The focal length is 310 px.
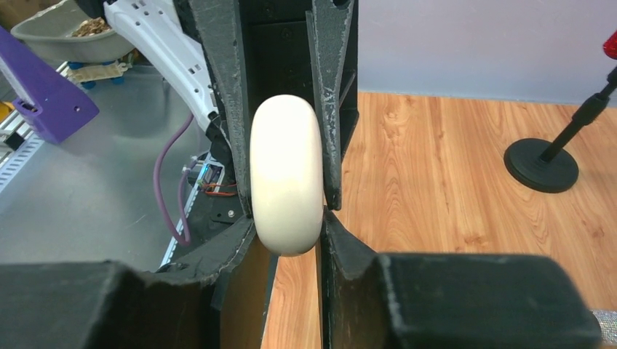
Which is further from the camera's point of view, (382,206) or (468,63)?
(468,63)

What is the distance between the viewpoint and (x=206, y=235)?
473 mm

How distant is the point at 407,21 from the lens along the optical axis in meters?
0.597

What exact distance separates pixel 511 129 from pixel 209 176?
56.7 centimetres

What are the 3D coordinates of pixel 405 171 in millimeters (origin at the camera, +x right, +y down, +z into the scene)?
(173, -2, 538)

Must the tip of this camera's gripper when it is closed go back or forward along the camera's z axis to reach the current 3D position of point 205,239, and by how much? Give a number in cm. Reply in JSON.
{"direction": "forward", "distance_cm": 32.1}

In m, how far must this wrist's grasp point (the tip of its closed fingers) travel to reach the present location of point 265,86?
0.067

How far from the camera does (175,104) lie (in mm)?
663

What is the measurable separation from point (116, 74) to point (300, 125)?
752 mm

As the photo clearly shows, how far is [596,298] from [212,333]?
541mm

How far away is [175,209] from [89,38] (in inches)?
14.80

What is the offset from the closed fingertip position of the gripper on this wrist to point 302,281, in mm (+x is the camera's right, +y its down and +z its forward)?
(2, 133, 282)

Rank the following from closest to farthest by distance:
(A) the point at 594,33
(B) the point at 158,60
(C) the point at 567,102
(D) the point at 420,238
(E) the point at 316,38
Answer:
(E) the point at 316,38
(B) the point at 158,60
(D) the point at 420,238
(A) the point at 594,33
(C) the point at 567,102

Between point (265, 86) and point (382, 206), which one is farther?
point (382, 206)

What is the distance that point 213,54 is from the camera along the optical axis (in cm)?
12.0

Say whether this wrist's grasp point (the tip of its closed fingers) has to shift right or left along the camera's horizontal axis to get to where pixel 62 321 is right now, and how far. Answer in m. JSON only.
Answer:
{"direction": "left", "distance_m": 0.018}

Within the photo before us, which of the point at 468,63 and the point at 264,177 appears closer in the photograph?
the point at 264,177

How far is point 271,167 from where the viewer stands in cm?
9.0

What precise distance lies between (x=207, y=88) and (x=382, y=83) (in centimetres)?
44.2

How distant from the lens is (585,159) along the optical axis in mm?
537

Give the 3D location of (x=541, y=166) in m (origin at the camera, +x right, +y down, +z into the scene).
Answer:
(0.392, -0.010, 0.513)

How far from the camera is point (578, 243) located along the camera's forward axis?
0.448 m

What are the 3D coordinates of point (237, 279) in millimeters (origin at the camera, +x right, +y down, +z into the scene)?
(-16, 26, 76)

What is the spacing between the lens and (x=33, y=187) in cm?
54.5

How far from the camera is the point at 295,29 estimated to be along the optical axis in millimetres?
151

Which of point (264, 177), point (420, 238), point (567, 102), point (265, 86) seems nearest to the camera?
point (264, 177)

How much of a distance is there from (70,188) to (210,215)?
0.269m
